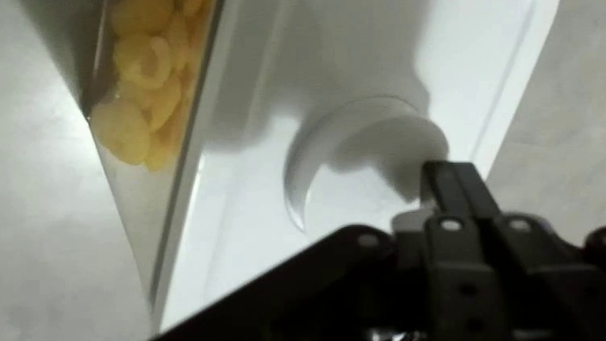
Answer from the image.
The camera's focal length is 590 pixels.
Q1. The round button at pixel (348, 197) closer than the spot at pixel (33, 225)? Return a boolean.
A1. true

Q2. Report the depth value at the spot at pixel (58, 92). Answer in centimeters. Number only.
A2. 29

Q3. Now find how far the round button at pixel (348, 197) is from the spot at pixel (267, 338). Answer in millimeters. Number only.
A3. 74

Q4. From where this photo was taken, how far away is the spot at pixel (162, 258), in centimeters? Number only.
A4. 17

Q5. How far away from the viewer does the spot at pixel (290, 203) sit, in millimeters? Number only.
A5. 168

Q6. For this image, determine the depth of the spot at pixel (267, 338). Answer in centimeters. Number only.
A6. 10

